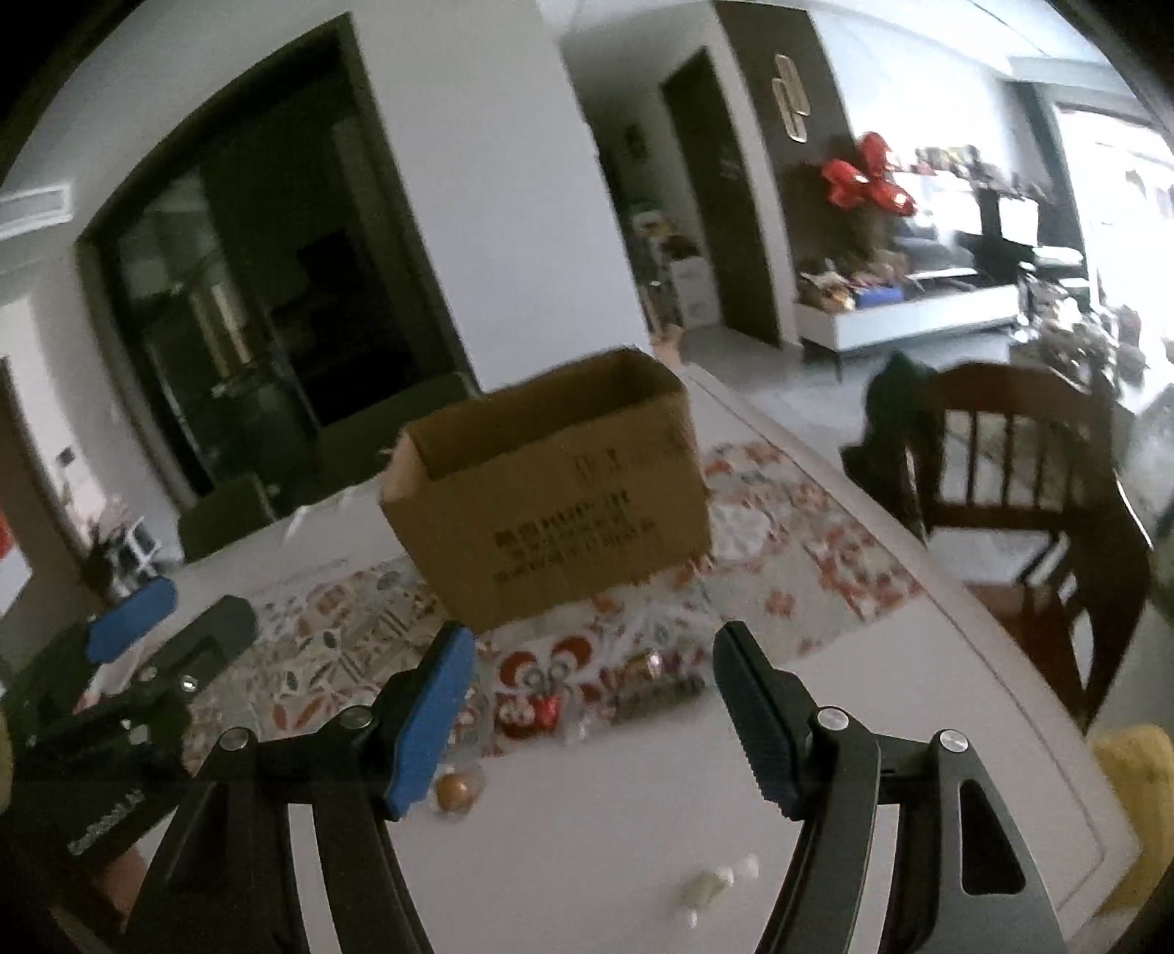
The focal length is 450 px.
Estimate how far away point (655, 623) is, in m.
0.333
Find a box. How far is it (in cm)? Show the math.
Location: (551, 492)
Edges: (399, 540), (696, 441)
Span in the image = sqrt((696 - 399)^2 + (540 - 441)^2) = 313 px
Actual span: about 22.3 cm
Depth = focal length * actual span / span in the image = 450 * 22.3 / 313 = 32.1 cm
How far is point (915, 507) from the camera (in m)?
0.379
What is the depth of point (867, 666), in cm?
24.3
